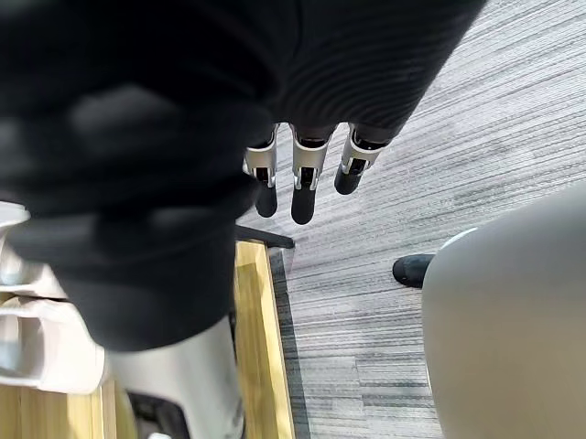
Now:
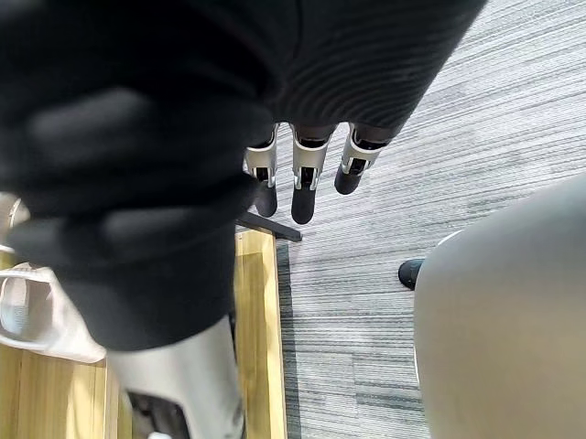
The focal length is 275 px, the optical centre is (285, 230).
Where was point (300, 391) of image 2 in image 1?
[306, 398]
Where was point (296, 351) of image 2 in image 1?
[298, 358]
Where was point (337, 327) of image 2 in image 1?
[337, 330]
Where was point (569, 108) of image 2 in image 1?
[545, 92]
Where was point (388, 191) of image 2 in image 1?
[375, 190]
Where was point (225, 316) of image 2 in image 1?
on the gripper
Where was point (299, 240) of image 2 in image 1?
[292, 246]
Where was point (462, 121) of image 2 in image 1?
[441, 114]
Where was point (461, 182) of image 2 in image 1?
[445, 175]
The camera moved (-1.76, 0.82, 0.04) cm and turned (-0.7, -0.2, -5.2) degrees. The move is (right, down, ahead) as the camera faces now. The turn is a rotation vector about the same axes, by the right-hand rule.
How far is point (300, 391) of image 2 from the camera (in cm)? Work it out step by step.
In image 1: (306, 398)
Lens distortion: small
Corrected for the turn = (306, 398) rotated by (0.7, 0.2, 5.2) degrees = (292, 395)
Disparity in x = 292 - 300 = -8 px, too small to triangulate
Depth ~ 63.3 cm
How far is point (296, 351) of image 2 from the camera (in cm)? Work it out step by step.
In image 1: (298, 358)
Lens distortion: small
Corrected for the turn = (298, 358) rotated by (0.7, 0.2, 5.2) degrees = (287, 355)
Disparity in x = 287 - 296 = -9 px, too small to triangulate
Depth ~ 65.3 cm
